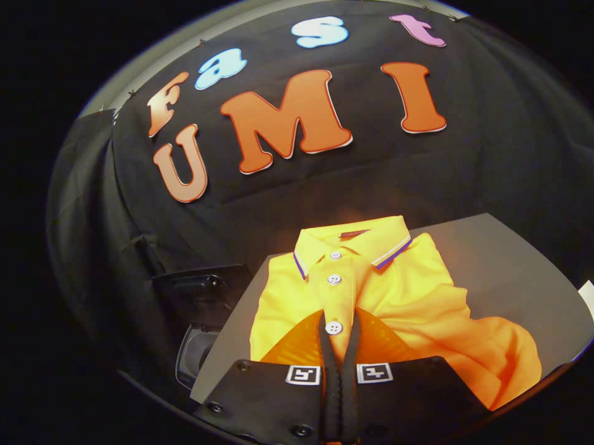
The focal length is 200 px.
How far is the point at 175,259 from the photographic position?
3.280 ft

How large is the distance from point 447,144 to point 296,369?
2.591ft

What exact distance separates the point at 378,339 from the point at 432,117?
2.472ft

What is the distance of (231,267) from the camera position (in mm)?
437

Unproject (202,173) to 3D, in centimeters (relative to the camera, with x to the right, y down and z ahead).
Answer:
(-39.4, -22.5, 73.9)

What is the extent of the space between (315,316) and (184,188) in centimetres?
87.4

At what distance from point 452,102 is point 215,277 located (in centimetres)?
98.0

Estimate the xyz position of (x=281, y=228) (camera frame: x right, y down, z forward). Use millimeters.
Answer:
(-62, 25, 782)

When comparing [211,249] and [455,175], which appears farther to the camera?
[211,249]

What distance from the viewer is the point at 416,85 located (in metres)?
0.449

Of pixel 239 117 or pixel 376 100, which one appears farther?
pixel 239 117

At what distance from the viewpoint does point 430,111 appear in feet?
1.572

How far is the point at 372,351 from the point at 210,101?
924 mm

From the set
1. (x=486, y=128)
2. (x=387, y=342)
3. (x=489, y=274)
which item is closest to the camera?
(x=387, y=342)

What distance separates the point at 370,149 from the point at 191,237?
0.900m

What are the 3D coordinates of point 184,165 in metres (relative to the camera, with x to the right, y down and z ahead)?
(-0.493, -0.276, 0.740)

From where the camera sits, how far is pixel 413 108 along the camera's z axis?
49.2 centimetres

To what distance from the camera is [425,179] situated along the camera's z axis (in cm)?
59.4

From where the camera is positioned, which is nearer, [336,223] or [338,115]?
[338,115]

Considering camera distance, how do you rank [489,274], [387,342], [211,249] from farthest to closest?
[211,249] → [489,274] → [387,342]

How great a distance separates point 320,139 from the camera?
1.977 feet

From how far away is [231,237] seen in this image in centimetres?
85.6

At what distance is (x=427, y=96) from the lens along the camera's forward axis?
45.5cm
